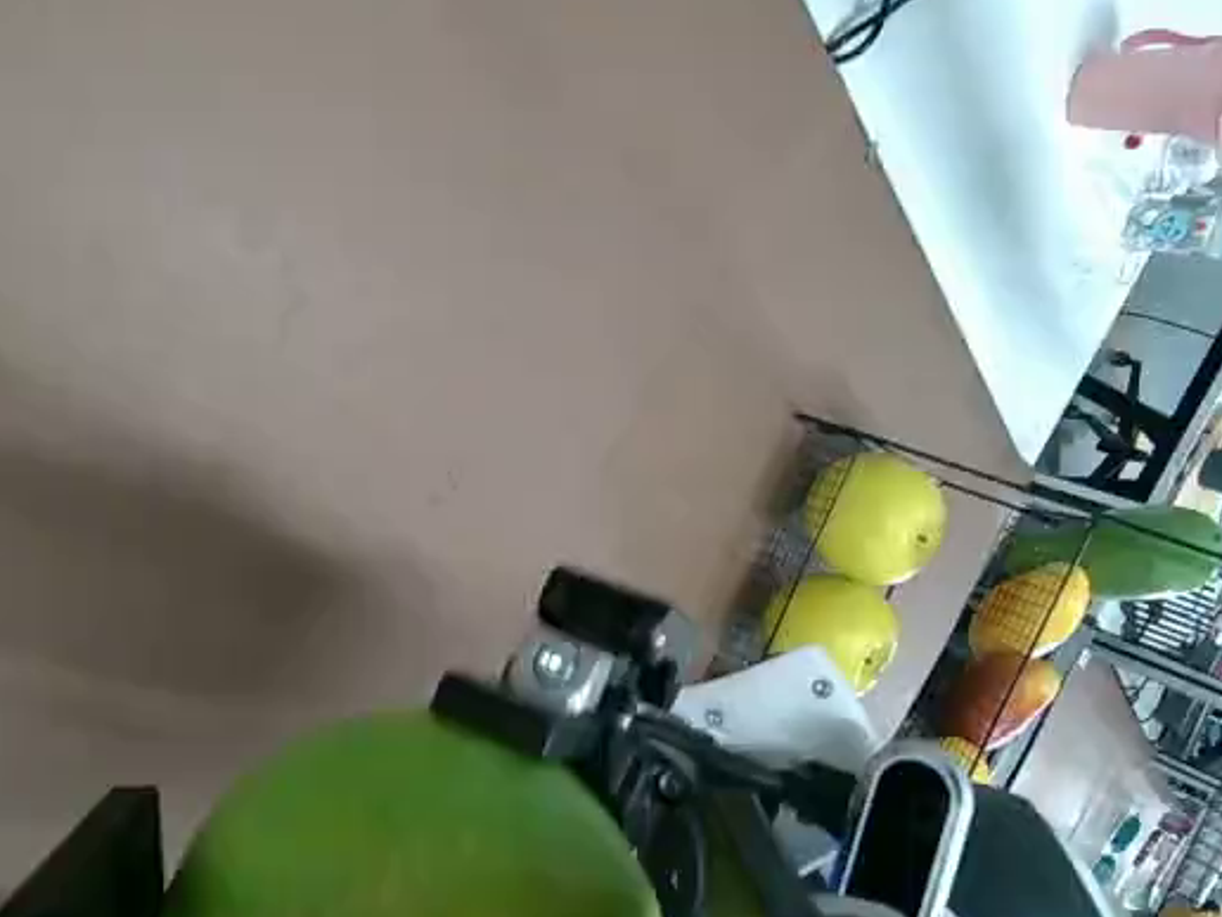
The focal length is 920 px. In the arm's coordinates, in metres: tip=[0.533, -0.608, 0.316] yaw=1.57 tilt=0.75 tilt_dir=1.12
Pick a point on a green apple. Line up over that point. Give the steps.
Green apple: pixel (408, 892)
Going straight down, the gripper lands at: (441, 801)
Error right in the picture ≈ -0.021 m
Error up in the picture ≈ 0.011 m, ignoring height (the point only appears below the landing spot because of the viewpoint)
Picture right, in the arm's axes = (cos(yaw), sin(yaw)) = (cos(1.57), sin(1.57)) = (0.001, 1.000)
Picture up, in the arm's axes = (-sin(yaw), cos(yaw)) = (-1.000, 0.001)
Move = error right × picture right + error up × picture up = -0.021 × (0.001, 1.000) + 0.011 × (-1.000, 0.001) = (-0.011, -0.021) m
Goal = tip + move = (0.533, -0.608) + (-0.011, -0.021) = (0.522, -0.629) m
Length of the move = √((-0.011)² + (-0.021)²) = 0.024 m
Lined up before the move (within 0.02 m)? 0.024 ≥ 0.02, so no
